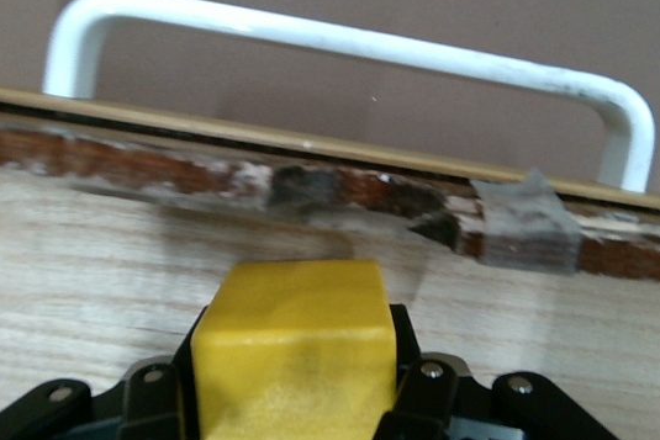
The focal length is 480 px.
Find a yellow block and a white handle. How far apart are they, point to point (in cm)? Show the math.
Yellow block: at (292, 343), depth: about 10.9 cm
White handle: at (82, 27), depth: about 12.0 cm
Offset in the image plane: about 9.3 cm
Depth offset = 12.0 - 10.9 = 1.1 cm
Distance = sqrt(offset in the image plane^2 + depth offset^2) = sqrt(9.3^2 + 1.1^2) = 9.4 cm
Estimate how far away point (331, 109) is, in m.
0.269
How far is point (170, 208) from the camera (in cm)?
15.3
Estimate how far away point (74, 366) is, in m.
0.161
